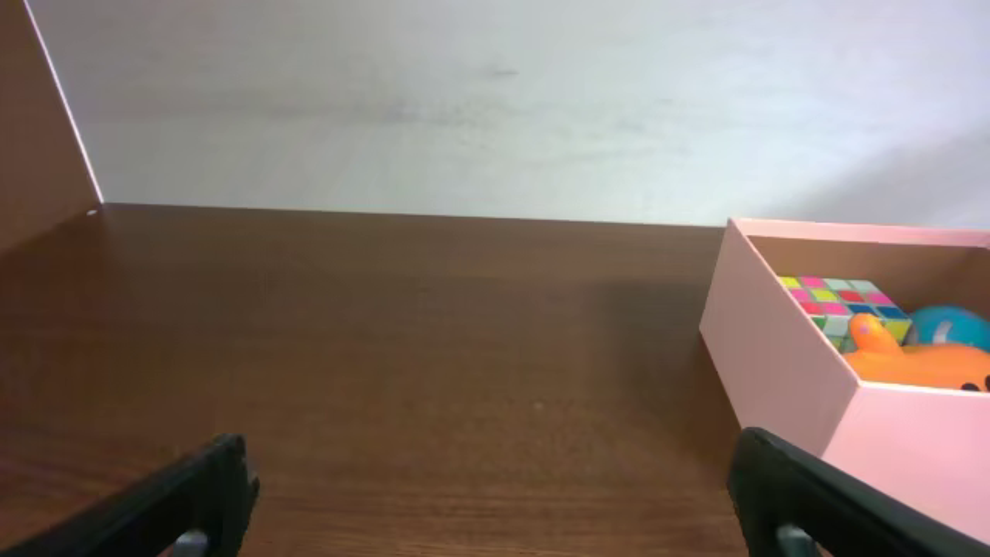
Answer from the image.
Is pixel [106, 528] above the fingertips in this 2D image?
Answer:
no
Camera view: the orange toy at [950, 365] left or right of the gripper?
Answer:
right
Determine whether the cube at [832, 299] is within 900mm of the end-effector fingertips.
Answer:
yes
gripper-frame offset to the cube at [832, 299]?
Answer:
24.4cm right, 10.0cm down, 24.8cm forward
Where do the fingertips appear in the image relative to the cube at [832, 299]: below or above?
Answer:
below
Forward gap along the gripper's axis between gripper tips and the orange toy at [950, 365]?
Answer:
16.8cm
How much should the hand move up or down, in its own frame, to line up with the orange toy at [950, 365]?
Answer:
10.0cm down
